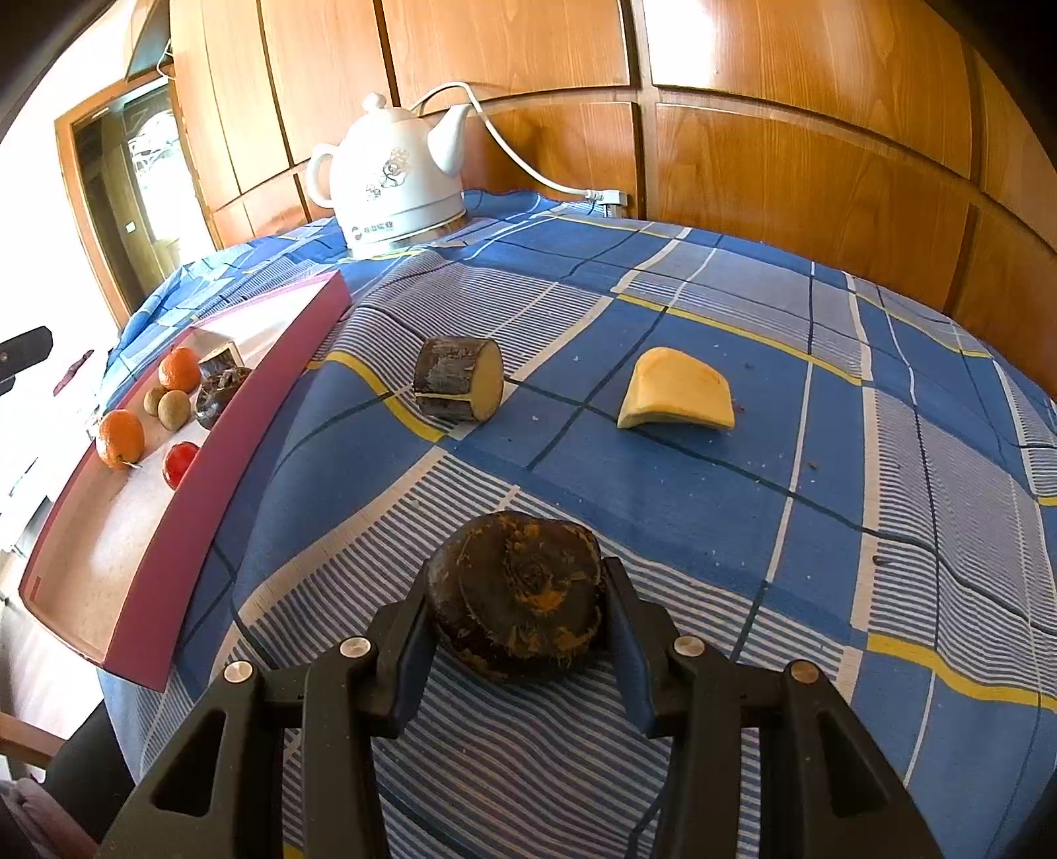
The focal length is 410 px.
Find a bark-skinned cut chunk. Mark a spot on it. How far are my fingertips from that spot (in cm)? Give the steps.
Where the fingertips would meet: at (523, 573), depth ~ 12.9 cm
Bark-skinned cut chunk: at (457, 388), depth ~ 15.4 cm
Forward = object depth - fingertip depth = 15.4 - 12.9 = 2.5 cm
Right of the fingertips ~ -2.5 cm
Down from the fingertips ~ -6.4 cm
Straight-line distance = sqrt(forward**2 + right**2 + down**2) = sqrt(2.5**2 + (-2.5)**2 + (-6.4)**2) = 7.3 cm
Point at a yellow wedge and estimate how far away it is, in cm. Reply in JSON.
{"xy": [677, 400], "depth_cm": 14.2}
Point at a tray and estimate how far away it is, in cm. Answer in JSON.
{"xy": [197, 503], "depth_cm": 12.9}
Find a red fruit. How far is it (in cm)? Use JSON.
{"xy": [180, 463], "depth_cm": 14.6}
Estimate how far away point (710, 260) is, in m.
0.286
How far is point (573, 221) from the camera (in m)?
0.375
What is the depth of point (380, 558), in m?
0.130
